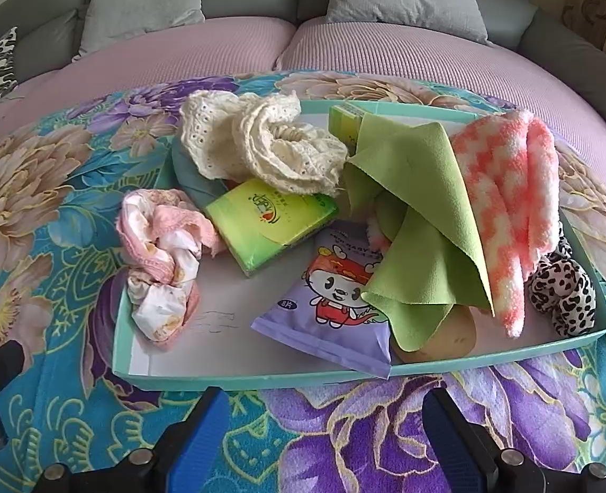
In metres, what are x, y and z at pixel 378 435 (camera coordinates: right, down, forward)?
(0.036, 0.089, 0.133)

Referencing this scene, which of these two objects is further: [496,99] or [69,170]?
[496,99]

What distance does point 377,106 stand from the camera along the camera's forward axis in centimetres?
27.2

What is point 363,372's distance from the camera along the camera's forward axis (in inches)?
4.92

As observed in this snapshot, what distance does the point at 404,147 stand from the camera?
155mm

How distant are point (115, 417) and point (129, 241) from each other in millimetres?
95

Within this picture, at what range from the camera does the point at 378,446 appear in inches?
5.09

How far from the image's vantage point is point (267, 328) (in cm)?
13.9

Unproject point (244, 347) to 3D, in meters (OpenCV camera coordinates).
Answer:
(-0.031, 0.052, 0.164)

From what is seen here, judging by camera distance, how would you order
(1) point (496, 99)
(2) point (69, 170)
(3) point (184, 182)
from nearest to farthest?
(3) point (184, 182) < (2) point (69, 170) < (1) point (496, 99)

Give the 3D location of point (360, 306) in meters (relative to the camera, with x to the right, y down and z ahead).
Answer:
(0.026, 0.027, 0.144)

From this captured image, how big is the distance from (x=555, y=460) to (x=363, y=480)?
115 millimetres

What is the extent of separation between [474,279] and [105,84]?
2.044 feet

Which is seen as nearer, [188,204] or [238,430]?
[238,430]

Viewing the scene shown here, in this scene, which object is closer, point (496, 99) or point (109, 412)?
point (109, 412)

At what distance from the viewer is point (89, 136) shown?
323 mm

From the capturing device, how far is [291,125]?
0.645 ft

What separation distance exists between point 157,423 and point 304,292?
0.102 m

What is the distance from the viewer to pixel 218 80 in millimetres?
386

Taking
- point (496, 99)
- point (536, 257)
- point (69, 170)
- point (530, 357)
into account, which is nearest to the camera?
point (536, 257)

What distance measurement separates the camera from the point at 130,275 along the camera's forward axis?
15.1cm

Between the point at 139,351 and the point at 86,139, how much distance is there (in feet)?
1.014

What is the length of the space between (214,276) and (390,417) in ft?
0.419
